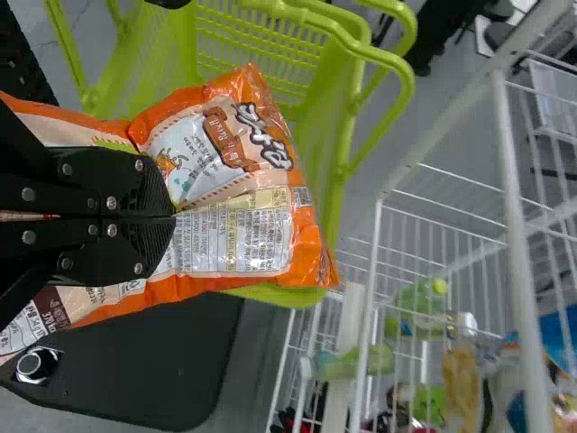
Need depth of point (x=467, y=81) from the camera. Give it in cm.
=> Approximately 190.0 centimeters.
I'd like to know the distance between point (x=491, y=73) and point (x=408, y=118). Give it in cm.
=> Straight line: 143.2 centimeters.
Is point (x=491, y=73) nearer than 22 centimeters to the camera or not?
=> no
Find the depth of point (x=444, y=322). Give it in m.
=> 0.652 meters or so.
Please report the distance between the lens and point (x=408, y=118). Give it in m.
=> About 1.701 meters from the camera.
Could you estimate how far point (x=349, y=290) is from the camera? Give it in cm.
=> Its depth is about 80.1 centimeters.
